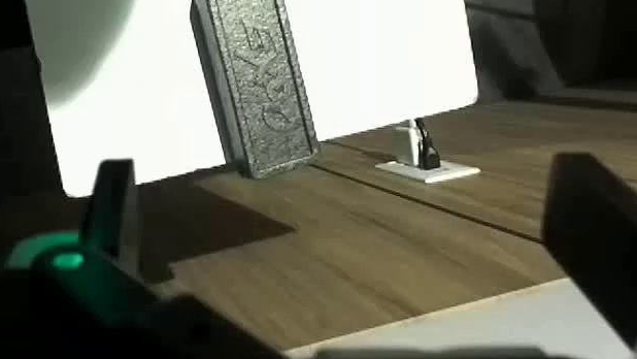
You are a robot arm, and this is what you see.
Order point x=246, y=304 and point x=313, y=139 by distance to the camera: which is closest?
Point x=313, y=139.
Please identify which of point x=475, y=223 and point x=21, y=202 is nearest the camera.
Point x=475, y=223.
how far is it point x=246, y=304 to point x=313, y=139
24.3 cm.
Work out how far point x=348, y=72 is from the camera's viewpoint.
50.9 cm.
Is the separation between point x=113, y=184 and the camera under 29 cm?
Yes.
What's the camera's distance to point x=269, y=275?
73.5 cm.
